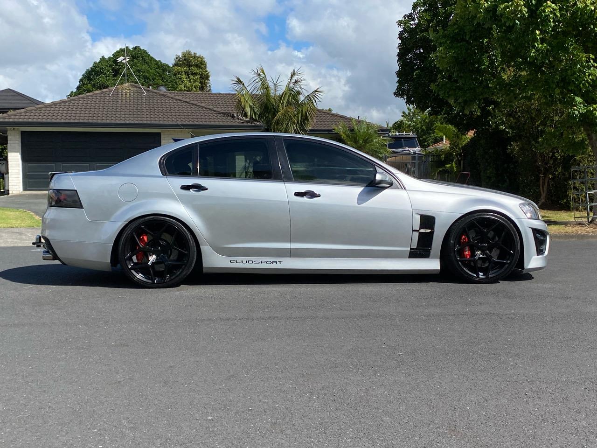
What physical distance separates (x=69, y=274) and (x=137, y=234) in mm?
1443

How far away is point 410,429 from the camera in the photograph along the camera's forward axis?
9.75 ft

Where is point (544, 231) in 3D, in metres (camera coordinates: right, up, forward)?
(2.56, -0.08, 6.31)

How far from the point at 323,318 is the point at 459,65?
925 centimetres

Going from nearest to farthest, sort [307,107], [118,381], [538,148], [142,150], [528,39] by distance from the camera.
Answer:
[118,381]
[528,39]
[538,148]
[307,107]
[142,150]

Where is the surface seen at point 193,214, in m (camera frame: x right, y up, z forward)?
(-1.02, 0.09, 5.89)

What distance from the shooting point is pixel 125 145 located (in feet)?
76.1

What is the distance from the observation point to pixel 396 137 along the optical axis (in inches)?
1342

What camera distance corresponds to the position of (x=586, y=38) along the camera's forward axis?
1157 centimetres

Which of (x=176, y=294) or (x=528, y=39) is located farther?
(x=528, y=39)

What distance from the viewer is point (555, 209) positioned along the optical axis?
16969 mm

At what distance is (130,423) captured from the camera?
3.03 meters

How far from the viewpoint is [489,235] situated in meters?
6.27

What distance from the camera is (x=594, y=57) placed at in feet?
38.3

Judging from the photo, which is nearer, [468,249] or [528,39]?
[468,249]

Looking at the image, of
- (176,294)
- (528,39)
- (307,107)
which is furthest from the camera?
(307,107)

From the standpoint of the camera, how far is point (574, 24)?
11.3m

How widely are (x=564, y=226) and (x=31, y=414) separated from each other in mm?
11565

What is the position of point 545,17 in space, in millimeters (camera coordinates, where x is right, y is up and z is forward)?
(4426, 3691, 10820)

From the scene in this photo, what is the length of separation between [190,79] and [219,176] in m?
54.3

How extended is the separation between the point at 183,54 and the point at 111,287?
5564 cm

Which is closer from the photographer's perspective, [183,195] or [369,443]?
[369,443]

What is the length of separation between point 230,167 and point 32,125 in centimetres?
1825
